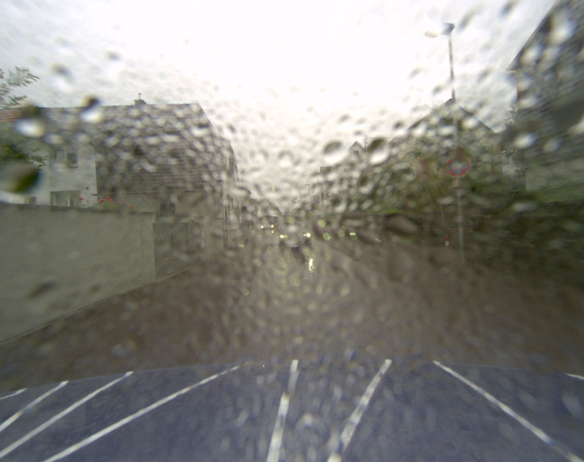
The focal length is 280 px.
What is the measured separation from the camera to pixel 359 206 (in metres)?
20.2

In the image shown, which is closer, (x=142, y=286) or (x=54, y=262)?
(x=54, y=262)

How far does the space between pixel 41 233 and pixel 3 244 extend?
0.54 metres

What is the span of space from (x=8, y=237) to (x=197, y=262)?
23.4 feet

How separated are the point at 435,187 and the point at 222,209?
10.6 meters

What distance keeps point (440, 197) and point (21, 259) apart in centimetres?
1397

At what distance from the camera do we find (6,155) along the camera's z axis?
4.46 metres

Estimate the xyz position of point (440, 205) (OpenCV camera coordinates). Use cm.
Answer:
(687, -120, 1258)

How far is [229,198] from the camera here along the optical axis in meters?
16.7

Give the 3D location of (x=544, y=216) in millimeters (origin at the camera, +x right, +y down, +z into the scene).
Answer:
(4704, -270, 5054)

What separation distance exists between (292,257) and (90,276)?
8.16 m

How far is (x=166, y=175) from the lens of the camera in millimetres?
14455

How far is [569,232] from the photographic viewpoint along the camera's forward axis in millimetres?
4591

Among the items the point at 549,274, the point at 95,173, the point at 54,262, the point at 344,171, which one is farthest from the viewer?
the point at 344,171

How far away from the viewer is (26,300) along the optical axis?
3.94 meters

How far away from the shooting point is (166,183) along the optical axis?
13.9m

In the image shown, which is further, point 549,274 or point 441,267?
point 441,267

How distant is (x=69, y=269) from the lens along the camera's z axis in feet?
15.3

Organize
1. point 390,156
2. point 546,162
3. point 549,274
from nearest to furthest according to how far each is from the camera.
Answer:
point 549,274
point 546,162
point 390,156

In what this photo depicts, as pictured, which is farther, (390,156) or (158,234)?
(390,156)

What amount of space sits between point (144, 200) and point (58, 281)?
414 inches

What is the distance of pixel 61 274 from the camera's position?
4.53m

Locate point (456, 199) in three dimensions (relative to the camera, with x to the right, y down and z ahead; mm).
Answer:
(7574, -1444, 12504)
